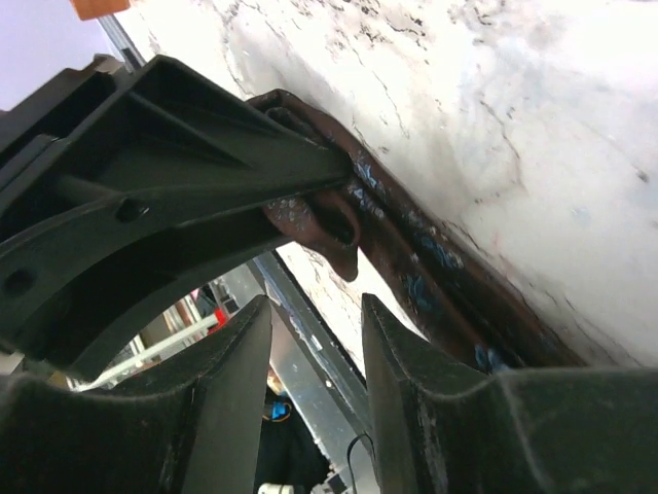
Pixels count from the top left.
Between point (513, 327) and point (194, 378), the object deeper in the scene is point (513, 327).
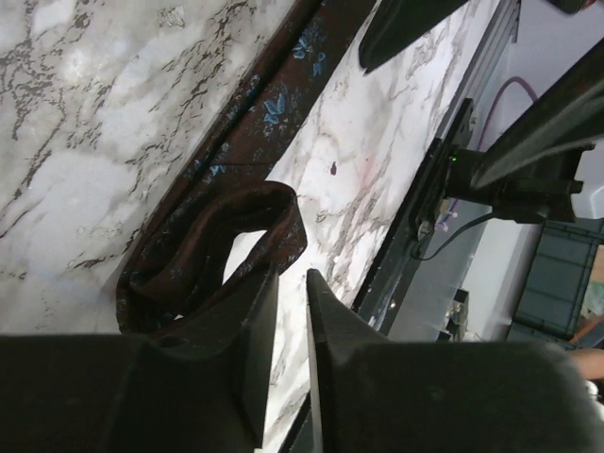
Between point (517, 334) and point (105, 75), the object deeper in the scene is point (517, 334).
